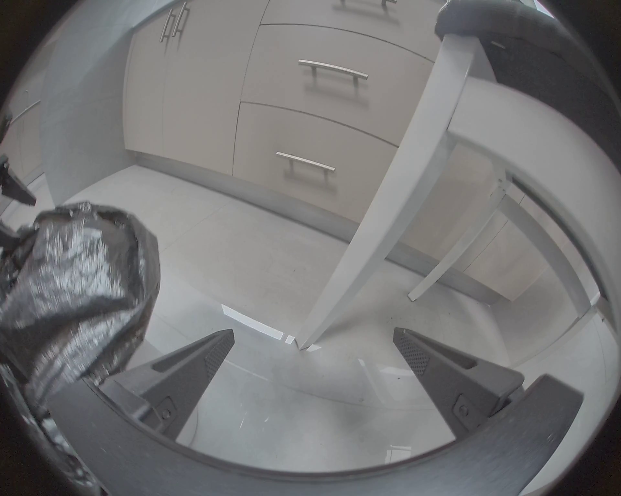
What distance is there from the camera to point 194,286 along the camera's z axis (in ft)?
1.003

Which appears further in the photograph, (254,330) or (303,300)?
(303,300)

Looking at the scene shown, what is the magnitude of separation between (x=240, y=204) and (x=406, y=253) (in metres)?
0.615

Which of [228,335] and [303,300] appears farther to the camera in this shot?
[303,300]

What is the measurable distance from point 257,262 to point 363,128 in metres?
0.405

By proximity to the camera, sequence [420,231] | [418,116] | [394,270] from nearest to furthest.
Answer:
[418,116] < [420,231] < [394,270]

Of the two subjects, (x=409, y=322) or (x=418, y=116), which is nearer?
(x=418, y=116)

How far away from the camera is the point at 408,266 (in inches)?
22.08

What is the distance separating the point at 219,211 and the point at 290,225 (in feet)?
0.806

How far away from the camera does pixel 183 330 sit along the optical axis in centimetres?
23.7

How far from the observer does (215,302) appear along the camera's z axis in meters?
0.298

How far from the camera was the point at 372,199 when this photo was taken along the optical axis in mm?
417

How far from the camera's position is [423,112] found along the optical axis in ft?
0.236

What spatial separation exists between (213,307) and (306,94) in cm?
50.4

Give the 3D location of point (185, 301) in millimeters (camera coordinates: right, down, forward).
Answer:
(-251, 107, 276)

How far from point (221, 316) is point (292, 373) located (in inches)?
6.67

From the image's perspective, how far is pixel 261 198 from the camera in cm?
56.9

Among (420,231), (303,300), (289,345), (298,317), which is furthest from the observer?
(420,231)

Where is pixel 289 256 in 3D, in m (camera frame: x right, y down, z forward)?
(-0.057, 0.023, 0.455)

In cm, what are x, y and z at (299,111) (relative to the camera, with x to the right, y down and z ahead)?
(-2.9, -32.5, 33.1)

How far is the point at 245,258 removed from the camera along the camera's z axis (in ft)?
1.323

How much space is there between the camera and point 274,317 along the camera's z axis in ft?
1.040

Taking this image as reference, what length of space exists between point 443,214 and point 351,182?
0.268 m
